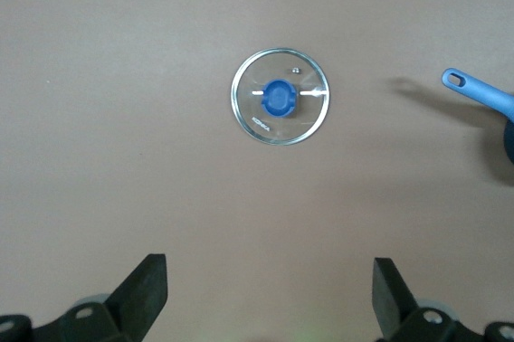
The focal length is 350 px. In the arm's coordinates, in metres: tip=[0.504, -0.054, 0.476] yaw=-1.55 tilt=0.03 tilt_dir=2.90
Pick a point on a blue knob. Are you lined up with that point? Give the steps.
Blue knob: at (278, 100)
Going straight down, the gripper lands at: (289, 148)
Offset right in the picture ≈ -0.015 m
Offset up in the picture ≈ 0.087 m
Picture right, in the arm's axes = (cos(yaw), sin(yaw)) = (cos(-1.55), sin(-1.55)) = (0.021, -1.000)
Picture up, in the arm's axes = (-sin(yaw), cos(yaw)) = (1.000, 0.021)
Move = offset right · picture right + offset up · picture up = -0.015 · (0.021, -1.000) + 0.087 · (1.000, 0.021) = (0.087, 0.017) m
New position = tip + move = (0.504, -0.054) + (0.087, 0.017) = (0.591, -0.037) m
Length of the move = √(0.087² + 0.017²) = 0.089 m
Lined up (within 0.02 m)? 0.089 ≥ 0.02, so no
